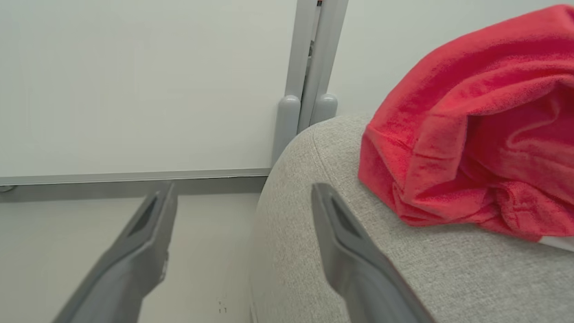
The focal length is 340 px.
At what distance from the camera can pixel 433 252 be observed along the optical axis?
0.206m

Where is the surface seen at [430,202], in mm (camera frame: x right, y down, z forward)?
(77, 22, 198)

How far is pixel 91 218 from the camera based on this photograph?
604mm

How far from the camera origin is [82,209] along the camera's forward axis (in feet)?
2.027

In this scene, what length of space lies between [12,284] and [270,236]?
469 mm

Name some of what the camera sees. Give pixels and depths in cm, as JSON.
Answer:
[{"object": "grey post", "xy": [336, 20], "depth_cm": 55.8}, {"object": "seat", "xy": [498, 321], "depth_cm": 17.3}]

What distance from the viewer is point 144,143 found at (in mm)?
588

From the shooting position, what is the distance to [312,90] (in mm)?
617

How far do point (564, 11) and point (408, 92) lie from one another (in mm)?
76

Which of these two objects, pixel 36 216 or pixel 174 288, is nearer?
pixel 174 288

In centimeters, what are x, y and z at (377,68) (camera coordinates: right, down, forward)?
(15.7, -16.3, 62.4)

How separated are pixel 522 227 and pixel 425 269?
0.053m

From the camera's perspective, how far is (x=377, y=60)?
615 mm

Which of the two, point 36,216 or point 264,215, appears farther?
point 36,216

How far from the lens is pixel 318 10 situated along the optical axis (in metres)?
0.546

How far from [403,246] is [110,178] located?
0.571 meters

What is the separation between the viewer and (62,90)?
1.620 ft
